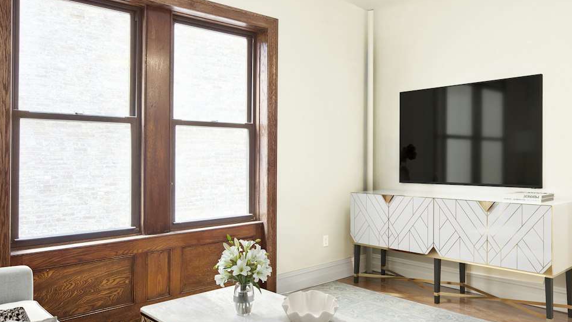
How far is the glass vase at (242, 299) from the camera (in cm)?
244.5
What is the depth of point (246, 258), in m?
2.38
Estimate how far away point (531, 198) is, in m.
3.50
